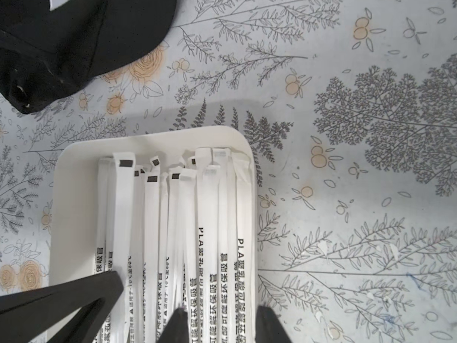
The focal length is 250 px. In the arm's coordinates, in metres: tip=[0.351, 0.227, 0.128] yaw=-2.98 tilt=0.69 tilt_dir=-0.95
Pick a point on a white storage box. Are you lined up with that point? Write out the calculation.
White storage box: pixel (77, 164)
Spot straight below the gripper: (271, 267)
Offset right in the picture ≈ -0.178 m
Offset up in the picture ≈ 0.081 m
Picture right, in the arm's axes = (cos(yaw), sin(yaw)) = (cos(-2.98), sin(-2.98)) = (-0.987, -0.161)
Picture up, in the arm's axes = (-sin(yaw), cos(yaw)) = (0.161, -0.987)
Move = offset right × picture right + offset up × picture up = -0.178 × (-0.987, -0.161) + 0.081 × (0.161, -0.987) = (0.189, -0.051) m
Goal = tip + move = (0.351, 0.227) + (0.189, -0.051) = (0.540, 0.176) m
Length of the move = √(0.189² + (-0.051)²) = 0.196 m
Lined up (within 0.02 m)? 0.196 ≥ 0.02, so no
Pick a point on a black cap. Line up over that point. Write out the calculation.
Black cap: pixel (45, 21)
Spot straight below the gripper: (271, 267)
Offset right in the picture ≈ -0.196 m
Offset up in the picture ≈ 0.203 m
Picture right, in the arm's axes = (cos(yaw), sin(yaw)) = (cos(-2.98), sin(-2.98)) = (-0.987, -0.161)
Picture up, in the arm's axes = (-sin(yaw), cos(yaw)) = (0.161, -0.987)
Move = offset right × picture right + offset up × picture up = -0.196 × (-0.987, -0.161) + 0.203 × (0.161, -0.987) = (0.226, -0.169) m
Goal = tip + move = (0.351, 0.227) + (0.226, -0.169) = (0.577, 0.058) m
Length of the move = √(0.226² + (-0.169)²) = 0.282 m
Lined up to begin with (within 0.02 m)? 0.282 ≥ 0.02, so no
